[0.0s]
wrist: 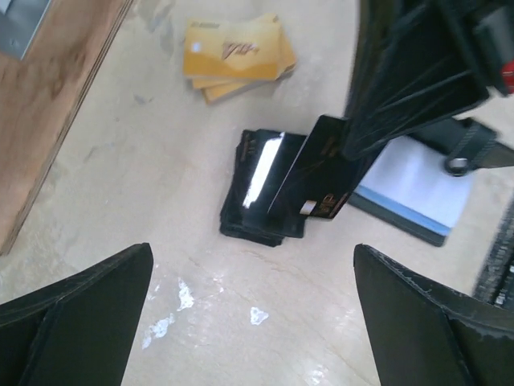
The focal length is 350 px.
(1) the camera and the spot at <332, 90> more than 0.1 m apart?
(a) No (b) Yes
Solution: b
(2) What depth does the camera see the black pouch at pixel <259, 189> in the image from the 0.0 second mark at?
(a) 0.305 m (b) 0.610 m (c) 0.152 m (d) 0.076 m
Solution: a
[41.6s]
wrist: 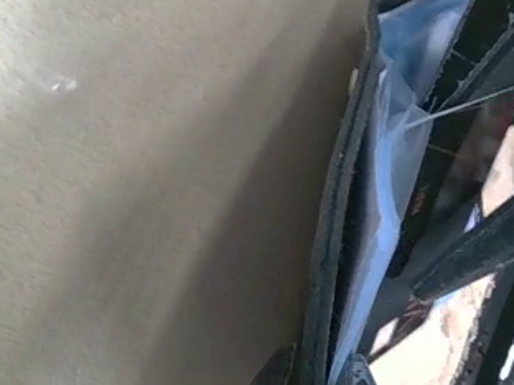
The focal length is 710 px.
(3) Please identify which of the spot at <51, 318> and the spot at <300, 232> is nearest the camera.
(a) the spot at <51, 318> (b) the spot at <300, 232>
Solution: a
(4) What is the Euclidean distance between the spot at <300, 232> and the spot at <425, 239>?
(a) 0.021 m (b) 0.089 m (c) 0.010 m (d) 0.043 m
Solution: d
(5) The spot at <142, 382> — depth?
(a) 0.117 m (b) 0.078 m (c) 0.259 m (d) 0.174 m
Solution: d
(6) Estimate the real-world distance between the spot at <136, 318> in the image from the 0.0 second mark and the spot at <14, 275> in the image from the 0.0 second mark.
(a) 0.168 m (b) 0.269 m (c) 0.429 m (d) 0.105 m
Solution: b
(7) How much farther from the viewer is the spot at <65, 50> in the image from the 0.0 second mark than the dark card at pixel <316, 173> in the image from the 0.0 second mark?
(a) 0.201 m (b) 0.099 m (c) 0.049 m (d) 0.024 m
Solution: b
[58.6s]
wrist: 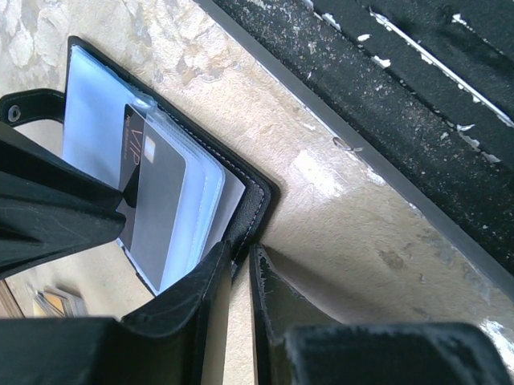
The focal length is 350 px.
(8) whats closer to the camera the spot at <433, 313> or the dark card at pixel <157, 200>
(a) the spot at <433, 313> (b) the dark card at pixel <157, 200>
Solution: a
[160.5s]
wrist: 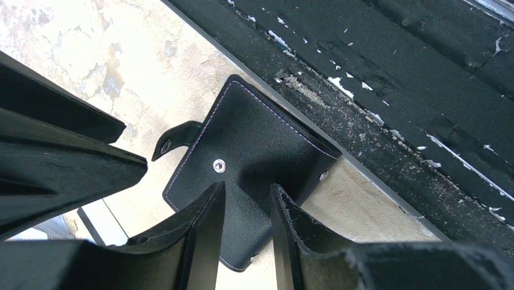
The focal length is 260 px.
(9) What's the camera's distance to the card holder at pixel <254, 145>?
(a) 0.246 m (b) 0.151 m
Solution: b
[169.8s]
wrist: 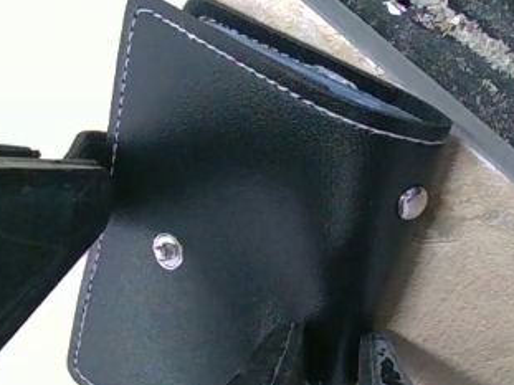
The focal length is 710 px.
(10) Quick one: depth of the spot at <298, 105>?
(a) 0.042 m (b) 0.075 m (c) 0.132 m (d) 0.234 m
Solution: c
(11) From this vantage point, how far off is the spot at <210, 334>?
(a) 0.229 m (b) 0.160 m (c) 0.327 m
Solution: b
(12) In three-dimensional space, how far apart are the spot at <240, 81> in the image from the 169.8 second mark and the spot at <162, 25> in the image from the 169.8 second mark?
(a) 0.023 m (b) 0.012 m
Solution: a
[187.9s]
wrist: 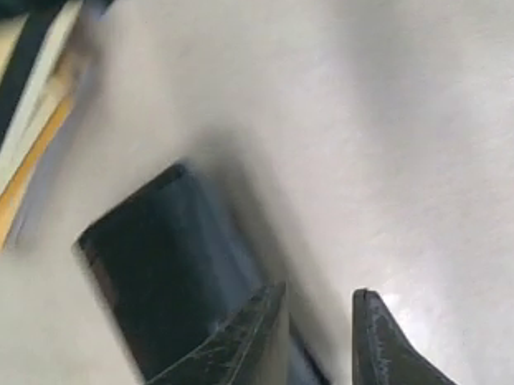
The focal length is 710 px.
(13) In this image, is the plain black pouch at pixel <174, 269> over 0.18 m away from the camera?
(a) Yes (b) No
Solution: a
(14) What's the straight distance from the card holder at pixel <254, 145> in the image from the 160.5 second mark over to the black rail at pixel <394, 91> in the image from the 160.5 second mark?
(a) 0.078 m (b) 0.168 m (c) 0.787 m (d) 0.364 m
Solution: a
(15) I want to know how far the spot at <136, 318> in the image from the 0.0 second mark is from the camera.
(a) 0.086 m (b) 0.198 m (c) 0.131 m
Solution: c
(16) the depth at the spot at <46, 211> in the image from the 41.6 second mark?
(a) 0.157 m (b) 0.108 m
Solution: a
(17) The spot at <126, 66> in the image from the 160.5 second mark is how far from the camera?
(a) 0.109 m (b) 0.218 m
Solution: b
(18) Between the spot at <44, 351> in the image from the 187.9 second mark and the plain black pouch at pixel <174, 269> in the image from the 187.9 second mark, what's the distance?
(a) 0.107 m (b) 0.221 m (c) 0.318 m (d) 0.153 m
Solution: a
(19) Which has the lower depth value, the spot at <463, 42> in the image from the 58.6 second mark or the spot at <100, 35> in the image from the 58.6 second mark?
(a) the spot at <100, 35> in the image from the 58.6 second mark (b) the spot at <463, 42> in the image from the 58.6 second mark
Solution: b
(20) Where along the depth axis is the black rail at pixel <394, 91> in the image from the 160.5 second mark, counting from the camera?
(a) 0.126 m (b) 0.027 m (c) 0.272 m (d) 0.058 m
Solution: a
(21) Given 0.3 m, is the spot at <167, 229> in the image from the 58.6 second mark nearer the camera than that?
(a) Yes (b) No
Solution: a
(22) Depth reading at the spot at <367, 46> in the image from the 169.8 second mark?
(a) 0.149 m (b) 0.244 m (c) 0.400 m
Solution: a
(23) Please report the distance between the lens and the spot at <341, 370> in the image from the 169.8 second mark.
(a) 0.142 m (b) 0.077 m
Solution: a
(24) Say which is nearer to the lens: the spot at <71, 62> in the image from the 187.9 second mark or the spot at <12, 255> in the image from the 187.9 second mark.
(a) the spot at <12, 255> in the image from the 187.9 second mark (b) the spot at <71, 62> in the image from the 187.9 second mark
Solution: b
